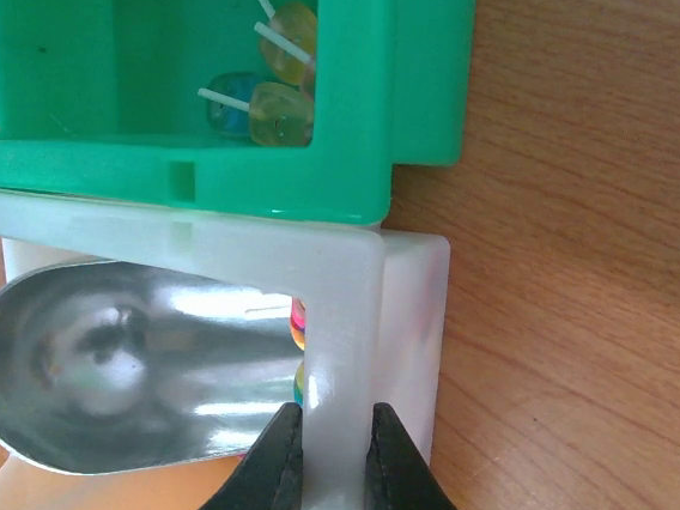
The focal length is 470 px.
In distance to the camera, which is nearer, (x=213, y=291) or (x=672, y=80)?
(x=672, y=80)

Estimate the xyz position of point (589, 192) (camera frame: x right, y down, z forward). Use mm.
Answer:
(62, -15, 116)

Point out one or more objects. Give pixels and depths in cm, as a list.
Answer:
- scoop (107,366): 13.3 cm

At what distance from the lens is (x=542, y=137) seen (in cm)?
11.9

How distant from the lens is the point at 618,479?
12.2cm

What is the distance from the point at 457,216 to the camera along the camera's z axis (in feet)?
0.436

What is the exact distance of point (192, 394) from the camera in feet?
0.437

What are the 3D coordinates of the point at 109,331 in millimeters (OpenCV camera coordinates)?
(-66, 22, 131)

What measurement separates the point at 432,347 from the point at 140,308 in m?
0.082

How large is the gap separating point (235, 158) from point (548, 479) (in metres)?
0.122

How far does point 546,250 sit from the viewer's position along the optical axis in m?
0.123

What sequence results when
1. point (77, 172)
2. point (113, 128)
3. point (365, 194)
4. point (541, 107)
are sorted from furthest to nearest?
point (113, 128) → point (541, 107) → point (77, 172) → point (365, 194)

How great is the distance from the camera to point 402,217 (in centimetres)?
14.1

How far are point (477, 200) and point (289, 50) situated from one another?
0.227ft

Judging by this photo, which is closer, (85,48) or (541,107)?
(541,107)

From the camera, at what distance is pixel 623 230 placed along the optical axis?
114 millimetres

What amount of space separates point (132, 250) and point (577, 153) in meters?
0.104

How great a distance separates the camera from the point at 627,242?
0.114m
